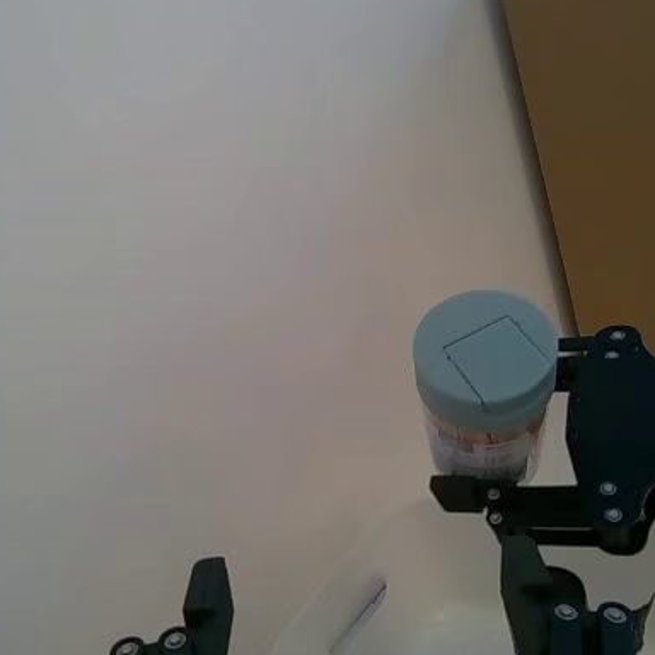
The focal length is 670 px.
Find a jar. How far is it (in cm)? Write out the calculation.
Position in the image: (483, 345)
Endpoints: (474, 475), (490, 291)
Apparent span = √((490 - 474)² + (475 - 291)²) = 185 px
Real span ≈ 7.0 cm
Distance = focal length × real span / apparent span = 670 × 7.0 / 185 = 25.4 cm
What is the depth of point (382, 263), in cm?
65.2
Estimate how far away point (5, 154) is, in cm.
40.2
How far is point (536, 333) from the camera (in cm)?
23.1
